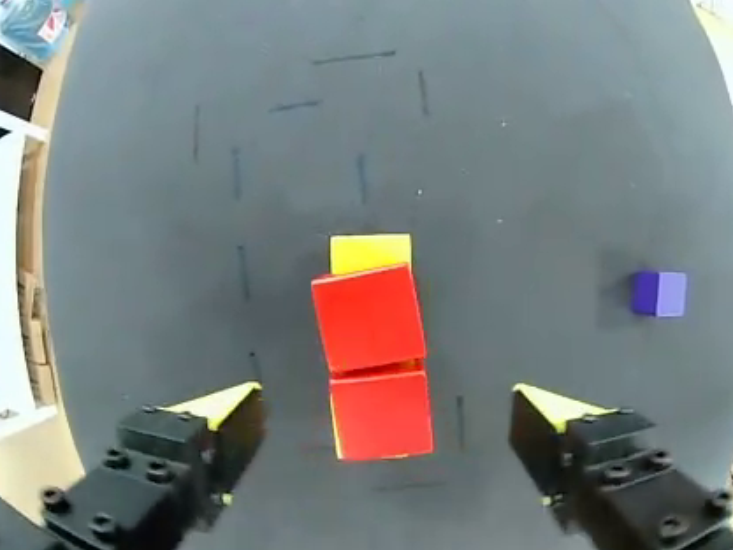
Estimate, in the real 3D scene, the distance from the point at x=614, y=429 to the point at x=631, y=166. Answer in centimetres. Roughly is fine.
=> ~24 cm
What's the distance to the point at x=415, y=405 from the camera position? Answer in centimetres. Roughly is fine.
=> It's about 11 cm away.
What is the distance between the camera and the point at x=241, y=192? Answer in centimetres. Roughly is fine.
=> It's roughly 23 cm from the lens.
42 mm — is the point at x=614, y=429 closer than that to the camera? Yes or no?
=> no
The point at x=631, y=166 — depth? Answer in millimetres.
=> That's 216 mm.
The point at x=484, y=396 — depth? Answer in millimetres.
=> The depth is 226 mm.
